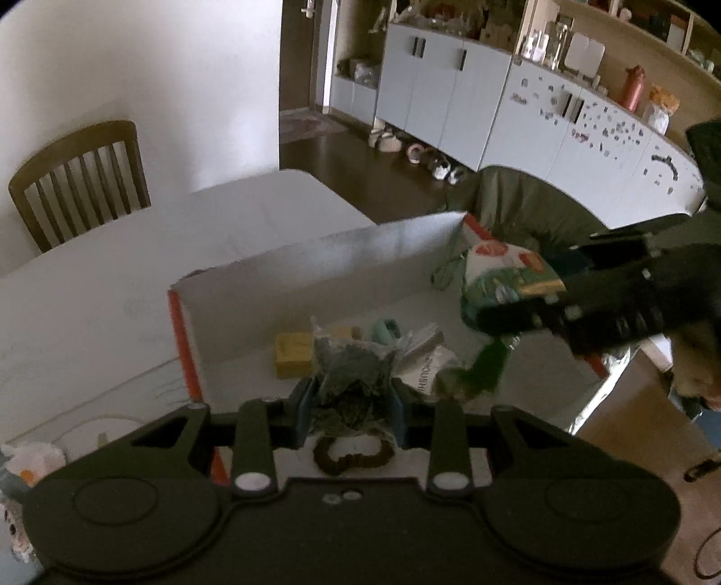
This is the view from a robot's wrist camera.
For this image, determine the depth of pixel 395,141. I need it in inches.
85.3 inches, roughly.
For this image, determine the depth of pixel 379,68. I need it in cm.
Looks like 202.8 centimetres.
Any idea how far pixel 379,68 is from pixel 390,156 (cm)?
Around 73.1 centimetres, point to point.
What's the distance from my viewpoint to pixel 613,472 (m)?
It's about 0.048 metres away.
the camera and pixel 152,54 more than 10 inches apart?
yes
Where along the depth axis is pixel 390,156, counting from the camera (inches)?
87.5 inches.
